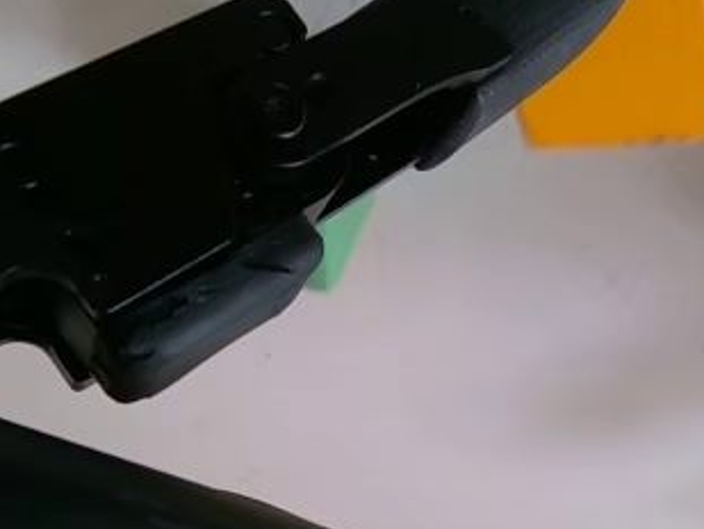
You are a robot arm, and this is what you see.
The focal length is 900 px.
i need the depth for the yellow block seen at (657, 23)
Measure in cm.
17.8 centimeters
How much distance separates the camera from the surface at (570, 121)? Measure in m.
0.202 meters
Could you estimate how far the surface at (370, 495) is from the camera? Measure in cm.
48.5 centimeters
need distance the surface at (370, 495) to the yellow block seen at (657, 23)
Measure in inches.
14.0 inches
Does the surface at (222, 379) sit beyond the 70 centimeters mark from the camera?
No
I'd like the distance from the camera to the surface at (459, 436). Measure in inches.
16.2 inches
